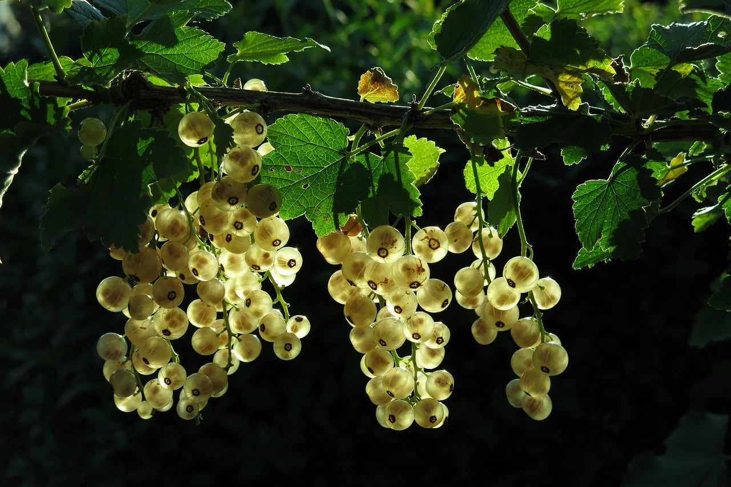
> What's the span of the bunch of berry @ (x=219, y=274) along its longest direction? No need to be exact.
approx. 90 millimetres
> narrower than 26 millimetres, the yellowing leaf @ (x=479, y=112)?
yes
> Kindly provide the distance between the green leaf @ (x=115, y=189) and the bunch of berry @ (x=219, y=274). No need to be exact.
approx. 48 millimetres
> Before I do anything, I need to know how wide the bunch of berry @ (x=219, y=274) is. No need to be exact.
approx. 60 millimetres
